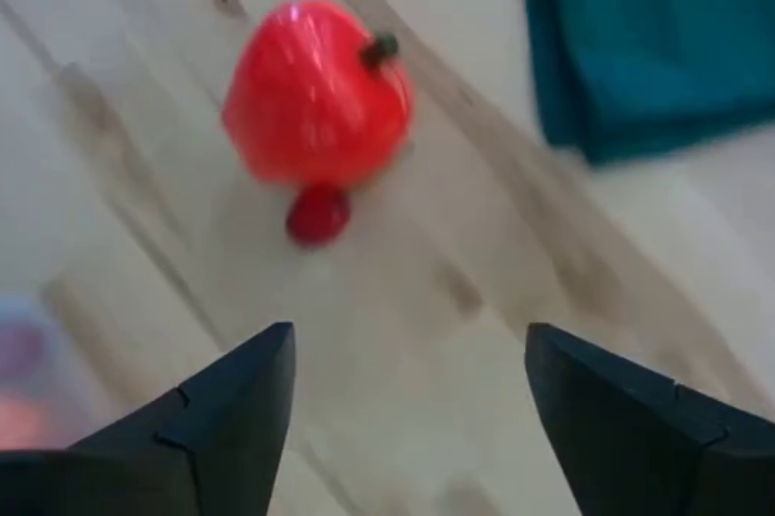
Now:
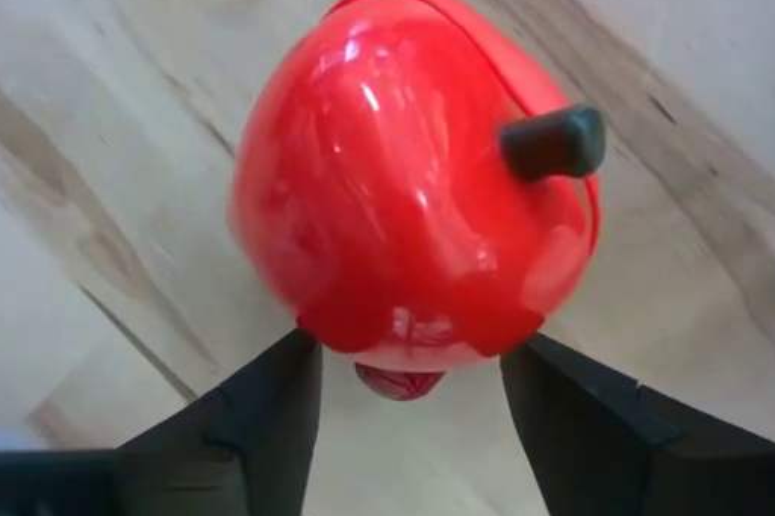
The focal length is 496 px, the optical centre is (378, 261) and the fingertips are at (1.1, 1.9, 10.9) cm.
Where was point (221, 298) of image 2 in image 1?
[204, 196]
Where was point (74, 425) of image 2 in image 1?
[87, 312]
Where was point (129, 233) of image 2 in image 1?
[147, 157]
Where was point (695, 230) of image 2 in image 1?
[486, 163]
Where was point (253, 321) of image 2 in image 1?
[223, 210]
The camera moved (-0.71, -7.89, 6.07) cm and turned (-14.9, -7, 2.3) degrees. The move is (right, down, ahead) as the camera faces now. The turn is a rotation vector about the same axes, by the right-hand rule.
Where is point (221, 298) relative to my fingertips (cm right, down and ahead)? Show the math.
Same point in image 1: (204, 196)
Lens distortion: small
Corrected for the turn = (204, 196) rotated by (14.9, 7, -2.3) degrees = (255, 68)
Disparity in y = 68 - 298 = -230 px
Pixels from centre = 68 - 261 = -193 px
Depth = (focal length * move down - pixels from centre * move ahead) / disparity = (496 * (-7.89) - (-193) * 6.07) / (-230) = (-3913.44 - (-1171.51)) / (-230) = -2741.93 / (-230) = 11.9 cm
Right of the camera = (x - centre x) * depth / focal length = (221 - 378) * 11.9 / 496 = -3.8 cm
Down from the camera = (y - centre y) * depth / focal length = (298 - 261) * 11.9 / 496 = 0.9 cm
Offset = (right, down, depth) - fingertips = (-3.8, 0.9, 11.9) - (1.1, 1.9, 10.9) = (-4.9, -1.0, 1.0) cm
If I closed now, would that point be between the fingertips? maybe
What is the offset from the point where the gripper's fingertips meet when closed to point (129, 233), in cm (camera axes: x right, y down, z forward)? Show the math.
Same point in image 1: (147, 157)
Lens distortion: small
Corrected for the turn = (147, 157) rotated by (14.9, 7, -2.3) degrees = (194, 29)
Disparity in y = 29 - 233 = -204 px
Pixels from centre = 29 - 261 = -232 px
Depth = (focal length * move down - pixels from centre * move ahead) / disparity = (496 * (-7.89) - (-232) * 6.07) / (-204) = (-3913.44 - (-1408.24)) / (-204) = -2505.2 / (-204) = 12.3 cm
Right of the camera = (x - centre x) * depth / focal length = (129 - 378) * 12.3 / 496 = -6.2 cm
Down from the camera = (y - centre y) * depth / focal length = (233 - 261) * 12.3 / 496 = -0.7 cm
Offset = (right, down, depth) - fingertips = (-6.2, -0.7, 12.3) - (1.1, 1.9, 10.9) = (-7.3, -2.6, 1.4) cm
If I closed now, would that point be between the fingertips? no
